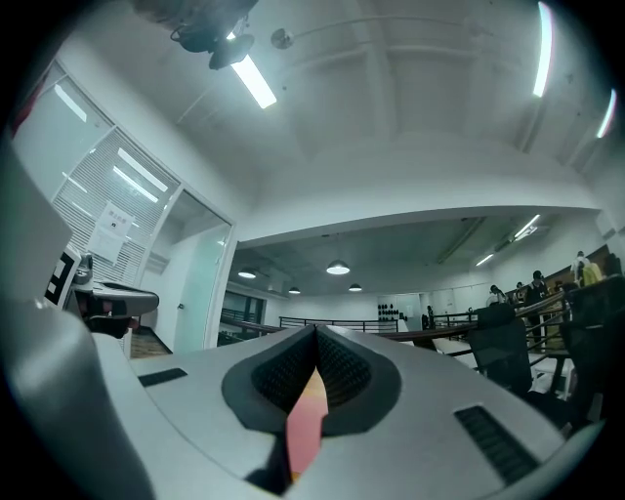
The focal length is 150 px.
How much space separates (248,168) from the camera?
2.60 metres

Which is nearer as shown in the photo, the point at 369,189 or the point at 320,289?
the point at 369,189

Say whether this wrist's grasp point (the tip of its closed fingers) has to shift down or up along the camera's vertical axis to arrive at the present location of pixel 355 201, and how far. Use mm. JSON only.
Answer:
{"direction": "up", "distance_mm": 697}

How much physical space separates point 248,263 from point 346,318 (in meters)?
5.14

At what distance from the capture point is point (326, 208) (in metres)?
1.92

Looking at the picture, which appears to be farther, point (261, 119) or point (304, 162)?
point (304, 162)

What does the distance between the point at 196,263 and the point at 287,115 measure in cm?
288.5

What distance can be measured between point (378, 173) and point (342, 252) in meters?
3.56

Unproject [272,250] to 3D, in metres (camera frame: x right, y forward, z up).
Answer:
(-1.628, 5.344, 0.052)

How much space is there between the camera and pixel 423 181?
156.3 centimetres

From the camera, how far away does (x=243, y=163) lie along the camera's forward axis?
2.49 meters

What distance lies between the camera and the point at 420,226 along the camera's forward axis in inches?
145.94

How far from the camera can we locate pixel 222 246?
2038 millimetres

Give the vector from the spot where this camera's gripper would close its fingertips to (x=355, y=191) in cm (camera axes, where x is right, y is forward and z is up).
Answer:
(53.3, 176.0, 86.1)

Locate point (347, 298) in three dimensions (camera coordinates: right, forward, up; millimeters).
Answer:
(1514, 7090, -2318)

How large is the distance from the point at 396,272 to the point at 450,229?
310.8cm

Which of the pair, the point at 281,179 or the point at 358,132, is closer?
the point at 358,132

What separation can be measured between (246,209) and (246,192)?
35.6 cm

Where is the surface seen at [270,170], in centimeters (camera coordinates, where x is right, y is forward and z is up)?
(-94.2, 273.6, 167.9)

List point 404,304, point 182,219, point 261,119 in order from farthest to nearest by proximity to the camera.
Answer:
point 404,304 → point 261,119 → point 182,219

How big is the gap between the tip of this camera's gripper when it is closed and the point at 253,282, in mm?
6449

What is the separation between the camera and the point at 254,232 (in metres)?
2.25

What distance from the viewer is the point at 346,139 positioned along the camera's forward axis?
2.21 m

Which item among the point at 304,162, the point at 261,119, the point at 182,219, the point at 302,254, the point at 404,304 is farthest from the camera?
the point at 404,304

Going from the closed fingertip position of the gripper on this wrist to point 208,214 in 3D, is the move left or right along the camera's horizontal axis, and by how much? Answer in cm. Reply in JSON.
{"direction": "left", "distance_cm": 159.8}

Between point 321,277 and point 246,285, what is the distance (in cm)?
354.0

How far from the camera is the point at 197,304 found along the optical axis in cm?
175.0
